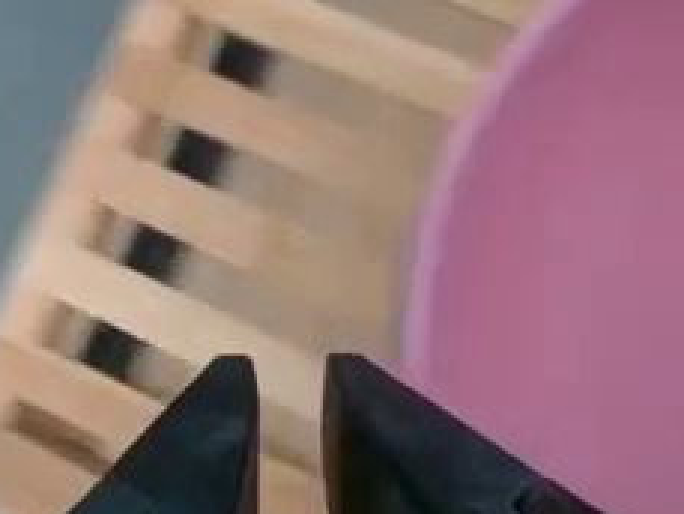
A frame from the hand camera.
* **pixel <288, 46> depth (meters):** 0.245
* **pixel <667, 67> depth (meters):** 0.169
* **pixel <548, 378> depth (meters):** 0.171
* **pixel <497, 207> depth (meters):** 0.158
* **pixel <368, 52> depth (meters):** 0.243
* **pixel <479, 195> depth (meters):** 0.152
